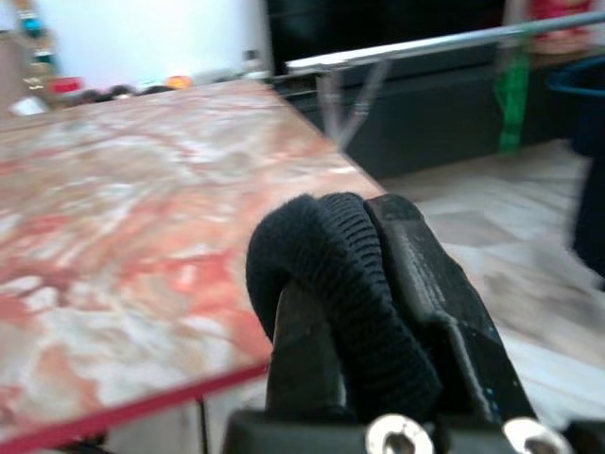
Relative to the spot at pixel <95, 305>, how far back does the spot at pixel <66, 218> sit? Measure in centimetres. Just the number.
Answer:
12.6
How far away from the viewer does the spot at pixel <83, 326> sit? Measure in centimetres. Just the number.
Answer:
26.9
Please compute the straight-line distance between the spot at pixel <45, 216> and the spot at pixel <83, 326>. Measure in centimetres. Just the number.
Answer:
21.3
Estimate how far from the lens the spot at pixel <112, 382> is. Measure in centimetres. Just the number.
Answer:
22.8
How far is the spot at pixel <211, 158> from me, looking through this camera? Measure in centimetres. Just the number.
Answer:
53.5
Calculate the distance from the spot at pixel <412, 393> to the spot at pixel <66, 218>. Measure in centimetres. Just the number.
Answer:
44.1
